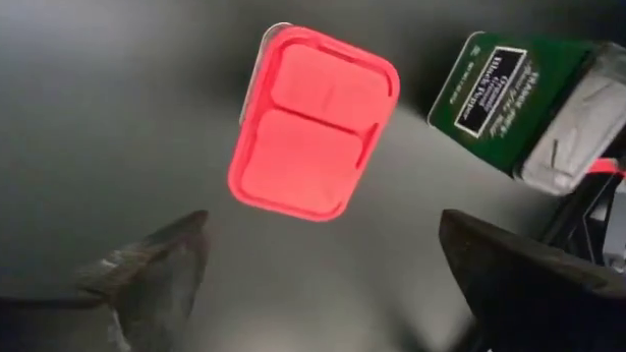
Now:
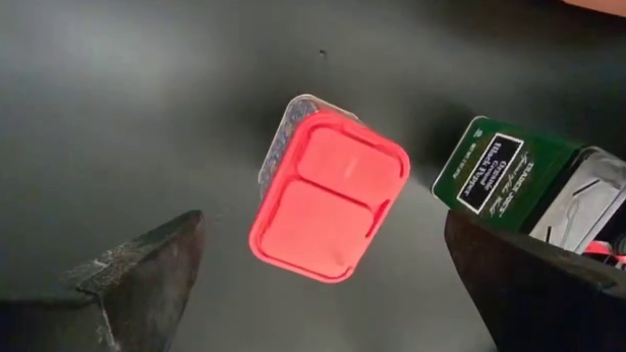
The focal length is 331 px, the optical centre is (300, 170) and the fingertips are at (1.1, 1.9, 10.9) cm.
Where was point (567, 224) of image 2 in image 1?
[575, 135]
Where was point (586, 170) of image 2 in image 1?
[599, 71]
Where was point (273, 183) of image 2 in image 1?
[247, 116]
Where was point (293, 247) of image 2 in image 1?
[277, 185]
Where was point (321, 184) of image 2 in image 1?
[299, 111]
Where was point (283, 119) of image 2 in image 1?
[259, 55]
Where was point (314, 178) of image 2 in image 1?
[290, 105]
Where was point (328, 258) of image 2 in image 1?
[316, 194]
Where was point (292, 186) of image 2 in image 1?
[268, 117]
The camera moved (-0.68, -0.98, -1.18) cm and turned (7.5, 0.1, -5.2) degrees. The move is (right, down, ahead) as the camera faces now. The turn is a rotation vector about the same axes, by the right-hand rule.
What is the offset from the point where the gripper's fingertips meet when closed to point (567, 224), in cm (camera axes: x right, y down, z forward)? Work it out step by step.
Match in image 1: (575, 135)
Lens distortion: small
With the camera's turn undone = (575, 135) rotated by (-7.5, -0.1, 5.2) degrees = (574, 203)
Disparity in y = 203 − 224 = -21 px
Pixels from centre = 203 − 170 = 33 px
Depth = (focal length × move down − pixels from centre × move ahead) ÷ disparity = (331 × (-0.98) − 33 × (-1.18)) ÷ (-21) = (-324.38 − (-38.94)) ÷ (-21) = -285.44 ÷ (-21) = 13.6 cm
Right of the camera ≈ 11.1 cm
Down from the camera ≈ 2.3 cm
Offset = (right, down, depth) − fingertips = (11.1, 2.3, 13.6) − (1.1, 1.9, 10.9) = (10.0, 0.4, 2.7) cm
Between the fingers? no
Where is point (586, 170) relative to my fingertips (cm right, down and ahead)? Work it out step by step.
Match in image 1: (599, 71)
Lens distortion: small
With the camera's turn undone = (599, 71) rotated by (-7.5, -0.1, 5.2) degrees = (596, 143)
Disparity in y = 143 − 170 = -27 px
Pixels from centre = 143 − 170 = -27 px
Depth = (focal length × move down − pixels from centre × move ahead) ÷ disparity = (331 × (-0.98) − (-27) × (-1.18)) ÷ (-27) = (-324.38 − 31.86) ÷ (-27) = -356.24 ÷ (-27) = 13.2 cm
Right of the camera ≈ 11.6 cm
Down from the camera ≈ 0.0 cm
Offset = (right, down, depth) − fingertips = (11.6, 0.0, 13.2) − (1.1, 1.9, 10.9) = (10.5, -1.9, 2.3) cm
Between the fingers? no
